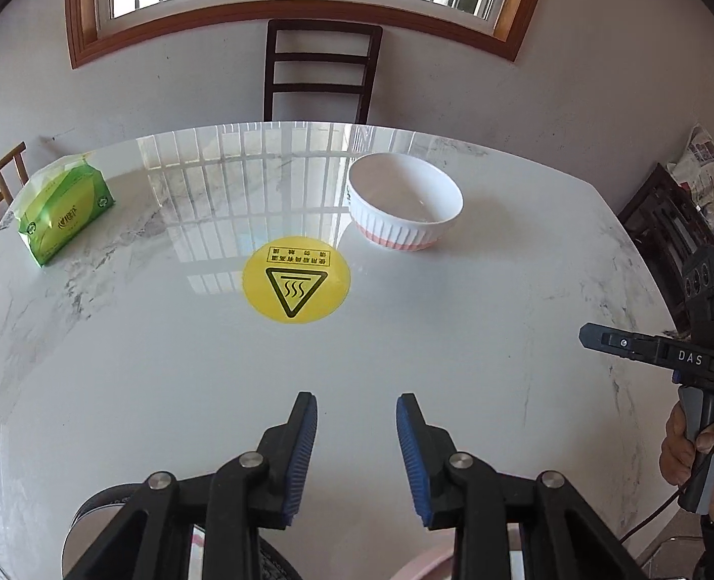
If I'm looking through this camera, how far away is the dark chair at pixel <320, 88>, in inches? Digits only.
32.7
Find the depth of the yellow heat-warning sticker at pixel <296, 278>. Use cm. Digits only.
27.2
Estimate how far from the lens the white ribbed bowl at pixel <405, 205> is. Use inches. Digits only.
13.5
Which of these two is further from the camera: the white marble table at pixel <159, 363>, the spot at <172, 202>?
spot at <172, 202>
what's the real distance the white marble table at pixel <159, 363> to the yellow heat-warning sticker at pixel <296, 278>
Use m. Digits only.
0.140
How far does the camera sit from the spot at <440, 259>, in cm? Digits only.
31.4
